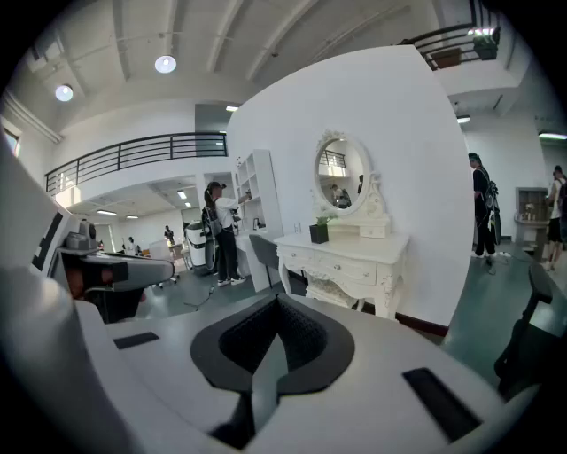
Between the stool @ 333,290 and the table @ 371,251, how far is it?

~0.42 meters.

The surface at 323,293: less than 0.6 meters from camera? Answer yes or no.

No.

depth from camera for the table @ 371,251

~0.57 meters.

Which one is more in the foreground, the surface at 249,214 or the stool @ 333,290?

The stool @ 333,290.

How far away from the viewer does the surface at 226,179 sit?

~3.76 meters.

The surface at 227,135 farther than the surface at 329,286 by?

~2.37 meters.

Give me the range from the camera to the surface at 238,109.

~2.37 meters.

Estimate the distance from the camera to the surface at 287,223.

~1.73 meters.

